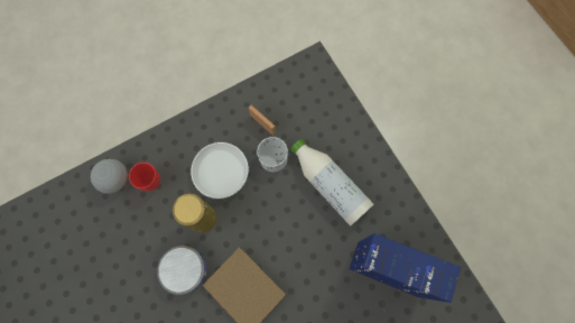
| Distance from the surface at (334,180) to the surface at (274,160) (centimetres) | 14 cm |
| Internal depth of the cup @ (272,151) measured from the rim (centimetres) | 5 cm |
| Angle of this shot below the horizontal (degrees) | 76 deg |
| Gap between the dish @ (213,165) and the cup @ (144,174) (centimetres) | 6 cm |
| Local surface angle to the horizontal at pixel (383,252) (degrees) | 0 deg |
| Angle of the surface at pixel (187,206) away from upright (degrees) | 90 deg |
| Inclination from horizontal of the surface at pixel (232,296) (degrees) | 0 deg |
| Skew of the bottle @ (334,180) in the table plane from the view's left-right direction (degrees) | 49 deg |
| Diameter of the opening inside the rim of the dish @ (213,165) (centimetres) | 11 cm |
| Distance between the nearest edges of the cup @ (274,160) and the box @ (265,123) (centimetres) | 2 cm |
